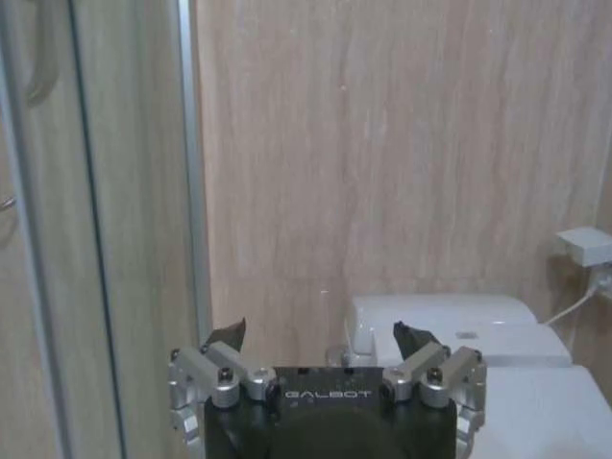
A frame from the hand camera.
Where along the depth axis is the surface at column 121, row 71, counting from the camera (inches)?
27.5 inches, roughly.
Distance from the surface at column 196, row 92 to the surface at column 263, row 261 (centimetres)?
They're about 35.7 centimetres apart.
